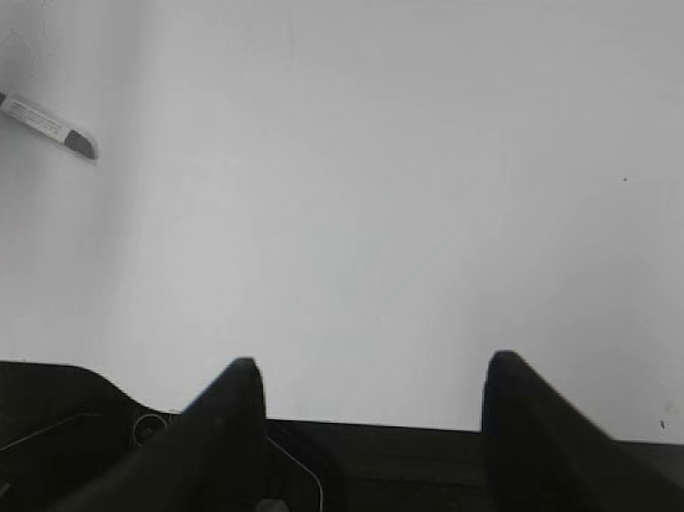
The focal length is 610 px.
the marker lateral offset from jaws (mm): left by 211
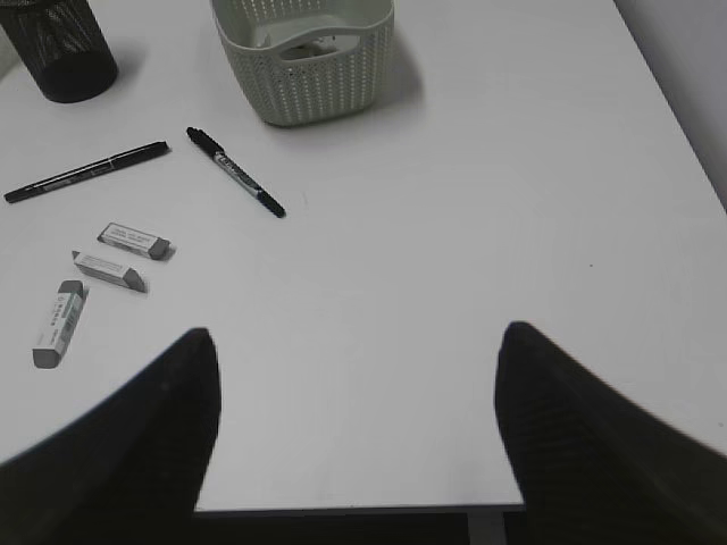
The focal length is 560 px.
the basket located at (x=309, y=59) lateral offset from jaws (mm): left by 34
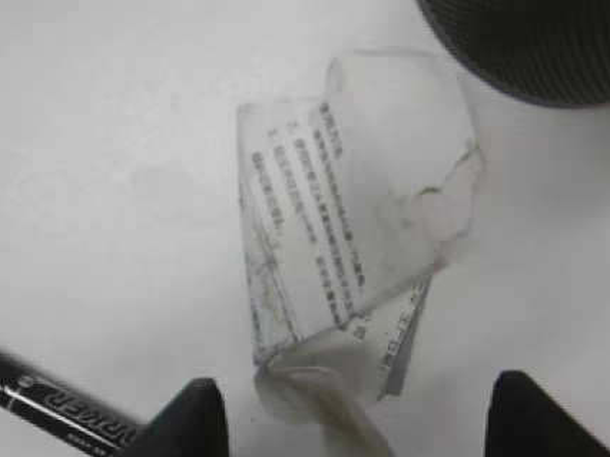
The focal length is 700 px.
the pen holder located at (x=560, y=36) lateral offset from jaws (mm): right by 35
